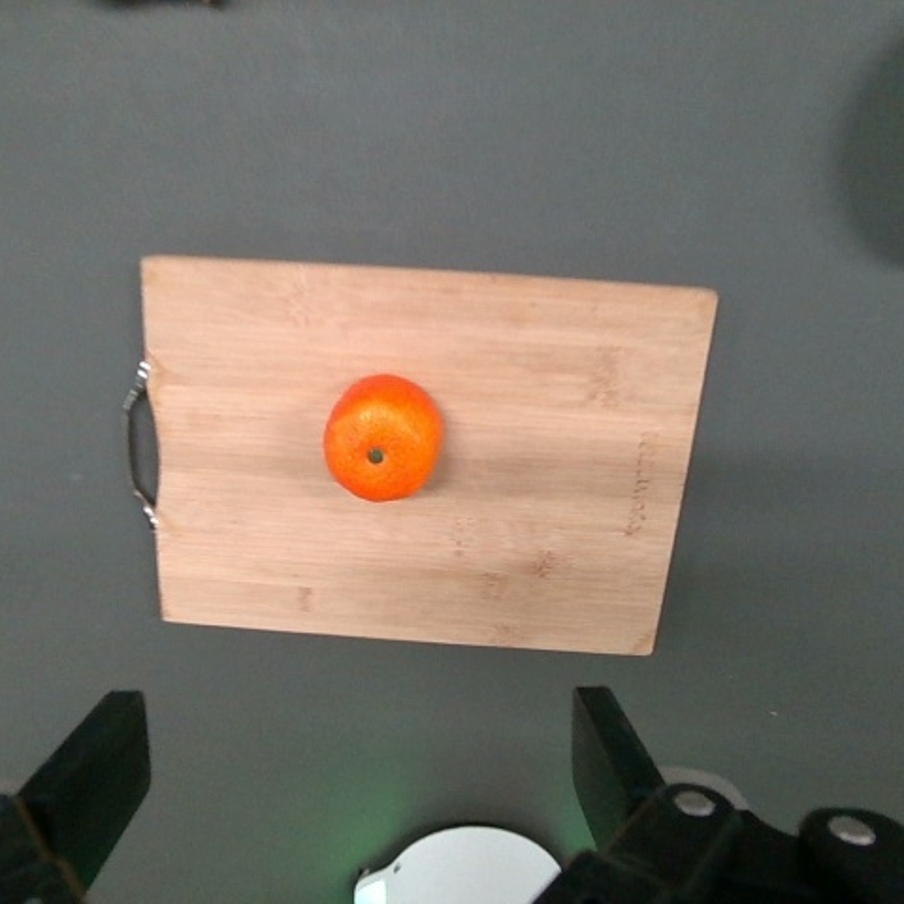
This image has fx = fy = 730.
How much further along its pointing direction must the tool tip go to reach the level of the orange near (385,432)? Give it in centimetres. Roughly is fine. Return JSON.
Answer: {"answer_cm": 23}
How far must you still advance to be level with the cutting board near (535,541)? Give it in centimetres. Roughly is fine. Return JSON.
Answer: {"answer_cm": 30}
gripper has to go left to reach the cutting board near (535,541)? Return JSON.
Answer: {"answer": false}
